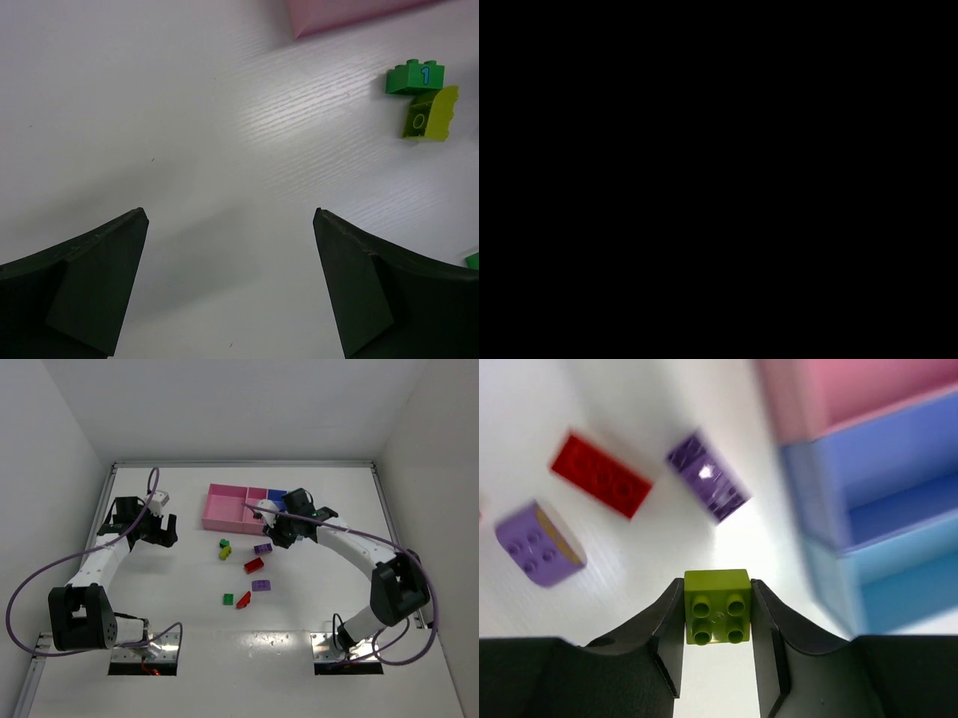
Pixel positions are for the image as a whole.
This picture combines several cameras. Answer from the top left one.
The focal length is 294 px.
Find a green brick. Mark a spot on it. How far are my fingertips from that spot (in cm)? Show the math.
Where the fingertips would meet: pixel (229, 216), depth ≈ 14.9 cm
Green brick: pixel (415, 76), depth ≈ 23.7 cm
Forward = object depth − fingertip depth = 23.7 − 14.9 = 8.8 cm
Right of the fingertips ≈ 14.8 cm
Down from the fingertips ≈ -10.3 cm
Straight-line distance = √(forward² + right² + down²) = √(8.8² + 14.8² + (-10.3)²) = 20.1 cm
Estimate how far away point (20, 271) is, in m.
0.073
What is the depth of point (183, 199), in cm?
25.9
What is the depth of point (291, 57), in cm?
25.5
